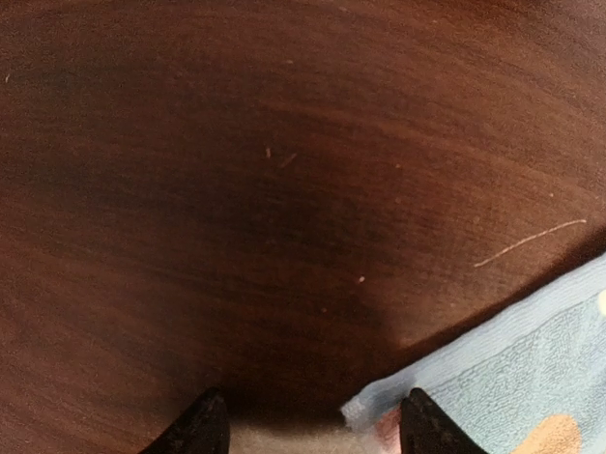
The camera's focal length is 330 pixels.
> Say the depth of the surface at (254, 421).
Seen from the camera, the surface at (254, 421) lies at a depth of 9.4 centimetres.
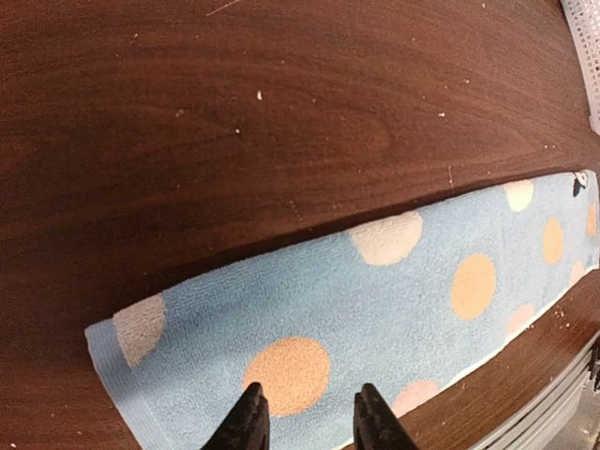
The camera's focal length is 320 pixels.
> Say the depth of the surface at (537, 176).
Seen from the camera, the surface at (537, 176) lies at a depth of 23.8 centimetres.
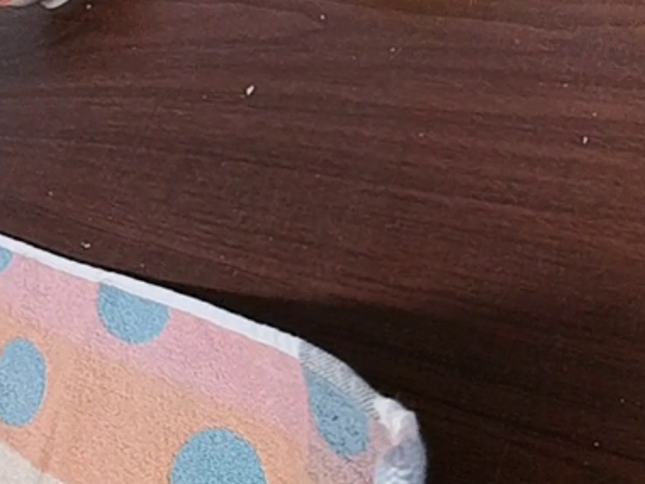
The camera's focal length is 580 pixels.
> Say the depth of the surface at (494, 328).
Seen from the camera, the surface at (494, 328) lies at a depth of 19.0 centimetres.
